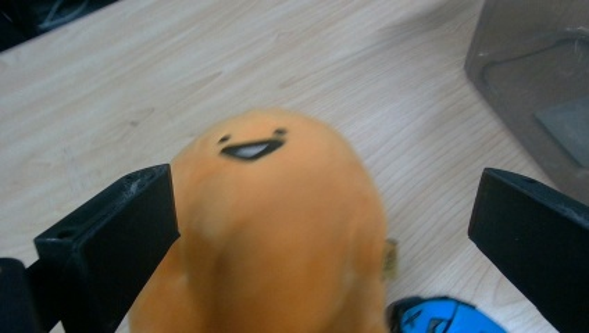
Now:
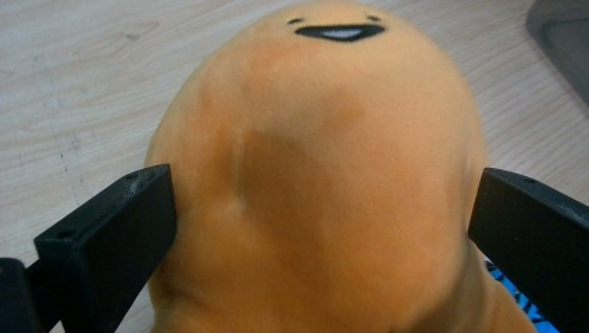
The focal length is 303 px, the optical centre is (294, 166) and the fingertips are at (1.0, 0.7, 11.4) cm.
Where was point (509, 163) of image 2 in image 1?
[445, 203]
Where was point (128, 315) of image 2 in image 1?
out of view
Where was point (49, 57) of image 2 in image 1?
[74, 148]
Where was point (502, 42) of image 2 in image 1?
[444, 87]
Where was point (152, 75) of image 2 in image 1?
[149, 155]
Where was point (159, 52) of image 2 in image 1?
[154, 133]
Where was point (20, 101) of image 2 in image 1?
[54, 187]
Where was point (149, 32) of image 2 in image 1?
[146, 118]
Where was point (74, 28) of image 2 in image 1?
[91, 121]
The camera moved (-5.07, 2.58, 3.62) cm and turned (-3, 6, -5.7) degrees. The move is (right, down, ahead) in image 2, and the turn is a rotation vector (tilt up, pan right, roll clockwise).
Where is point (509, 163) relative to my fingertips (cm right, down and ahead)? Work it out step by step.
In image 1: (445, 203)
Lens distortion: small
Without the rotation = (445, 203) rotated by (3, -6, 5.7) degrees = (403, 198)
Parallax in x = 403 - 509 = -106 px
Pixels from centre = 403 - 294 = 109 px
Depth = (focal length * move right - pixels from centre * move ahead) / parallax = (303 * (-5.07) - 109 * 3.62) / (-106) = (-1536.21 - 394.58) / (-106) = -1930.79 / (-106) = 18.2 cm
Right of the camera = (x - centre x) * depth / focal length = (509 - 294) * 18.2 / 303 = 12.9 cm
Down from the camera = (y - centre y) * depth / focal length = (163 - 166) * 18.2 / 303 = -0.2 cm
Offset = (right, down, depth) - fingertips = (12.9, -0.2, 18.2) - (1.0, 0.7, 11.4) = (11.9, -0.9, 6.8) cm
Between the fingers? no
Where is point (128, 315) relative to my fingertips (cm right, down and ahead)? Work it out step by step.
In image 1: out of view, so can't triangulate
Depth by eye: about 13.6 cm
Right of the camera: about -7.6 cm
Down from the camera: about 6.8 cm
Offset = (right, down, depth) - fingertips = (-7.6, 6.8, 13.6) - (1.0, 0.7, 11.4) = (-8.6, 6.1, 2.2) cm
Between the fingers? no
